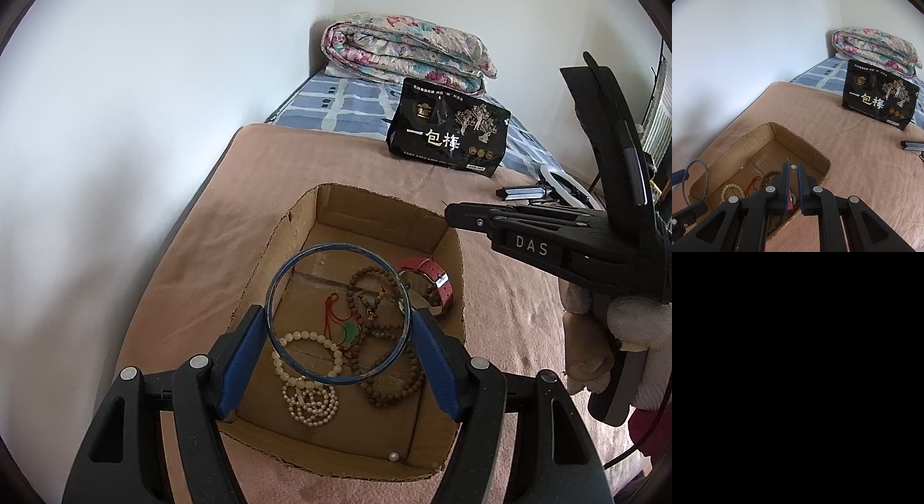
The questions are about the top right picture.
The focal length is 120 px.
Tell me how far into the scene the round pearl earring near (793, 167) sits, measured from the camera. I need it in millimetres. Close to 124 millimetres.
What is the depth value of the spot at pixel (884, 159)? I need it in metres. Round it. Maybe 0.23 metres.
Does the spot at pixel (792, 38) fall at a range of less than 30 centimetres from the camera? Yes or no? No.
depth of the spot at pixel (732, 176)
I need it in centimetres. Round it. About 23 centimetres from the camera.
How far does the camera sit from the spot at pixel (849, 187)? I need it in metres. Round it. That's 0.20 metres.
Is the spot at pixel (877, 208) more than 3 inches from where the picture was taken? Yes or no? Yes.
